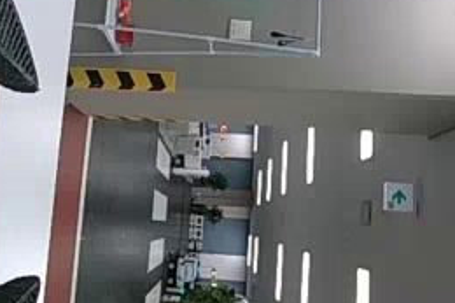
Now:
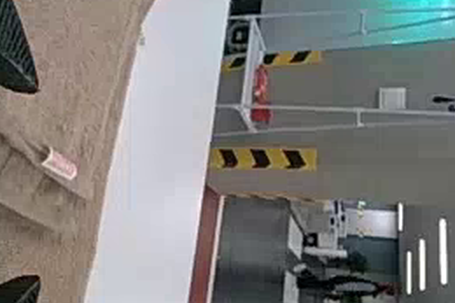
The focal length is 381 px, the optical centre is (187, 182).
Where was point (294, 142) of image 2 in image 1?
[156, 66]
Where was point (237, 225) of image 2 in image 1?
[106, 146]
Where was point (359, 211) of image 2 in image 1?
[221, 134]
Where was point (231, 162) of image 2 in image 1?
[98, 82]
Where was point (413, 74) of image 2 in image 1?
[258, 9]
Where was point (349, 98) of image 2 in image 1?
[205, 27]
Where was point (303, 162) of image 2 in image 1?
[164, 84]
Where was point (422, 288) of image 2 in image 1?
[268, 199]
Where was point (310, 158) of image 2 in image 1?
[170, 81]
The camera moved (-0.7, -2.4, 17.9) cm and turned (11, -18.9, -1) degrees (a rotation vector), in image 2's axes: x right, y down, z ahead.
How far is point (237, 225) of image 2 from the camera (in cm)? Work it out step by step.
In image 1: (106, 146)
Lens distortion: small
Without the rotation = (106, 146) rotated by (-11, 18.9, 1) degrees = (233, 220)
Parallax in y = 220 − 225 = -5 px, too small to triangulate
Depth by eye ≈ 367.4 cm
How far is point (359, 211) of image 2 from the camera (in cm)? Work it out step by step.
In image 1: (221, 134)
Lens distortion: small
Without the rotation = (221, 134) rotated by (-11, 18.9, 1) degrees = (357, 209)
Parallax in x = 357 − 359 = -2 px, too small to triangulate
Depth by eye ≈ 1192.0 cm
